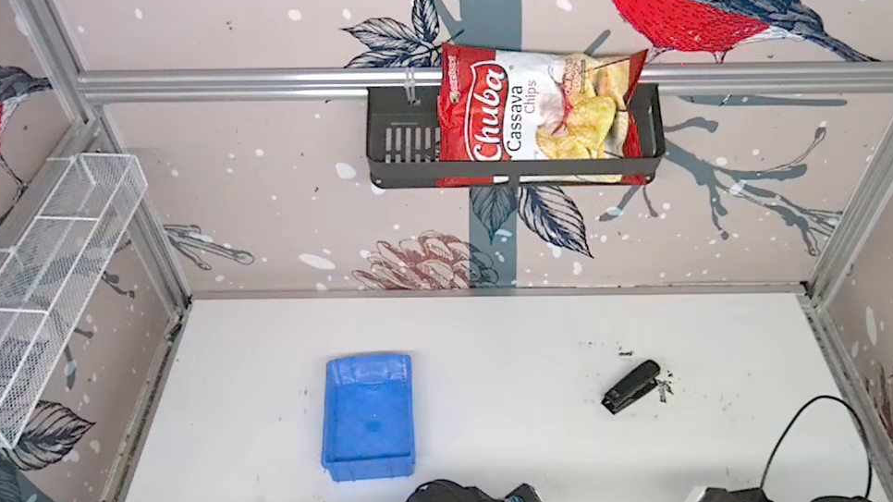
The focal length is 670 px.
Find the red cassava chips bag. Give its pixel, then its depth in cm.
(509, 116), 89.3 cm
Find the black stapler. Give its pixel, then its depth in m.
(641, 381), 1.060 m
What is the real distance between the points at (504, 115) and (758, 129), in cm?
42.7
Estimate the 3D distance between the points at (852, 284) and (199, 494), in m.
1.135
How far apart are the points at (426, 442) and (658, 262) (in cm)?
55.0
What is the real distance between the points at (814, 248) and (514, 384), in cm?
61.1
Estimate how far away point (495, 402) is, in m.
1.062
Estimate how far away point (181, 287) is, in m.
1.247
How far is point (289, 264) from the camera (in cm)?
123.2
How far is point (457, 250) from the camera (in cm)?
121.3
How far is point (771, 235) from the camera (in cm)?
118.9
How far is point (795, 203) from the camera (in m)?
1.145
